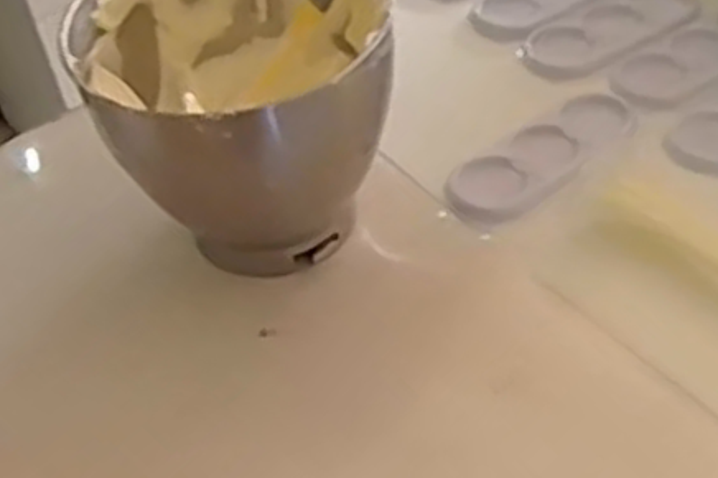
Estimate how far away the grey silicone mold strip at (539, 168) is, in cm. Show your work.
Opposite edges: (453, 212), (628, 106)
Physical size ≈ 18.9 cm
Apparent size = √((628 − 453)² + (212 − 106)²) = 205 px
Focal length ≈ 1060 px
Depth = focal length × physical size ÷ apparent size = 1060 × 18.9 ÷ 205 = 97.7 cm
